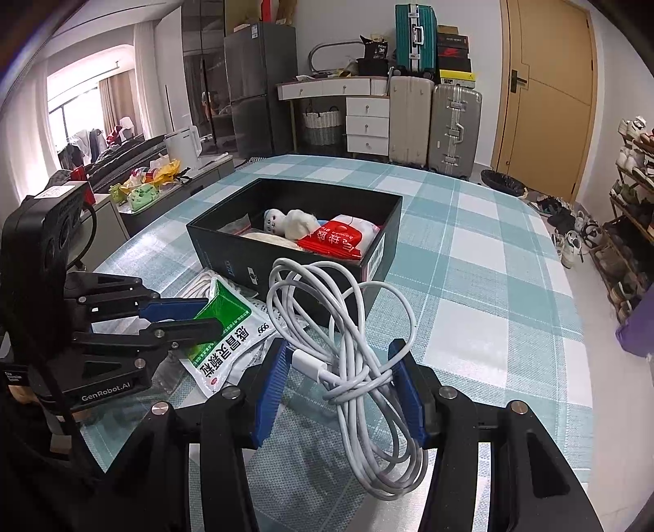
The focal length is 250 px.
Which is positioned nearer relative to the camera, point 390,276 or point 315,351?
point 315,351

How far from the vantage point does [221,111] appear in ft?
6.93

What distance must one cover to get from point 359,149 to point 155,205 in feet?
5.22

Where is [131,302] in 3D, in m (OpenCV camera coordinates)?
(-0.156, 0.014, 0.139)

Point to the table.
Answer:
[491, 266]

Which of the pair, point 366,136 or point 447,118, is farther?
point 366,136

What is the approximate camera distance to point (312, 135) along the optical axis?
1.86m

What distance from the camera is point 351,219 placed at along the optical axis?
24.7 centimetres

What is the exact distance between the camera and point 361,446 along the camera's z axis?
0.09 meters

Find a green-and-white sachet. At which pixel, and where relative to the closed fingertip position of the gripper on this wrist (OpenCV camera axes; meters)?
(229, 323), offset (-0.087, -0.005, 0.053)

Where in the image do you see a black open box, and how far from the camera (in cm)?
[229,250], 19.7 cm

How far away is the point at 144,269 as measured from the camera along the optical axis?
0.914 feet

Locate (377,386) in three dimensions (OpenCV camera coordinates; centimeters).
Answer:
(1.6, 4.2, 9.6)

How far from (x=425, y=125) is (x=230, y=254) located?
181.0cm

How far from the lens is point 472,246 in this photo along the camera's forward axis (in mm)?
293

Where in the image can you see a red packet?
(339, 242)

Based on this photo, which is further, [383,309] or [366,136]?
[366,136]

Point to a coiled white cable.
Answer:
[348, 327]

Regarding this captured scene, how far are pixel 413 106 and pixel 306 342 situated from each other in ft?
6.16

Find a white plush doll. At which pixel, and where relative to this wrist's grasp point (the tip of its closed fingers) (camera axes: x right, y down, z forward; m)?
[290,221], offset (-0.053, -0.103, 0.132)

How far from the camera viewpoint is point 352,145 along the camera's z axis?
5.953 ft

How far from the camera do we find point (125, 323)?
20.8cm

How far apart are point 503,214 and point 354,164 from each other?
34.0 centimetres
